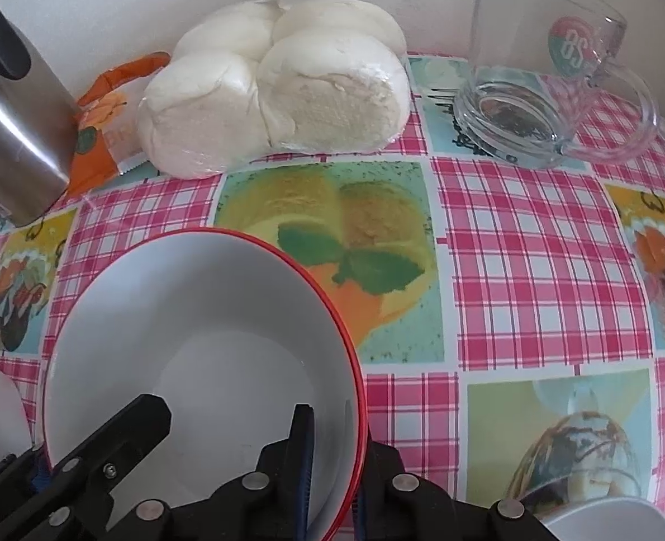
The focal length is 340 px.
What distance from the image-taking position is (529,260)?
0.510 feet

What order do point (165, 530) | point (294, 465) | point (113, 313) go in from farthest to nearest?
point (113, 313) → point (294, 465) → point (165, 530)

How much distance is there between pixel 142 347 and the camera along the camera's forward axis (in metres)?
0.129

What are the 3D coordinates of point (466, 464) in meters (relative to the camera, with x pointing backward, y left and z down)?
(-0.120, -0.058, 0.079)

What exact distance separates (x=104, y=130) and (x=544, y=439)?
316 mm

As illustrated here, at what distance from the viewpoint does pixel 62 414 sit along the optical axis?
3.55 inches

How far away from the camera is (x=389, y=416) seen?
133 millimetres

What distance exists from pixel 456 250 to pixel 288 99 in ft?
0.362

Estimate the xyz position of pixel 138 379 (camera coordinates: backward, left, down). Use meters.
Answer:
(-0.128, 0.086, 0.045)

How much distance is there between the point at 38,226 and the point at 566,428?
0.397 m

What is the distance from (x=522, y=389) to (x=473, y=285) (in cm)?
5.4

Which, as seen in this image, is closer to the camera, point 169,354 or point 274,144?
point 169,354

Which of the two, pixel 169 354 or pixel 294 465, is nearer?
pixel 294 465

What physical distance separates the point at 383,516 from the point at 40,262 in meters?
0.285

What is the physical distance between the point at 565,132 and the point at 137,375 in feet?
0.857

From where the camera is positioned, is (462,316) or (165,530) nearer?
(165,530)

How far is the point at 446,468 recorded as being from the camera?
0.120 meters

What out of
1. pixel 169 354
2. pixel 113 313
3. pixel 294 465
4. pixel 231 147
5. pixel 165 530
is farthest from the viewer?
pixel 231 147

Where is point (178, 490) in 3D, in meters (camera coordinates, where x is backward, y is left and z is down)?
(-0.116, 0.068, 0.094)

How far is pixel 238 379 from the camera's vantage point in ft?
0.447

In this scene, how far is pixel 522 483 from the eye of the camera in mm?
112

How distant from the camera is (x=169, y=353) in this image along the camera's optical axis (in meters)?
0.140

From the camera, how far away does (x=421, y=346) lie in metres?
0.144
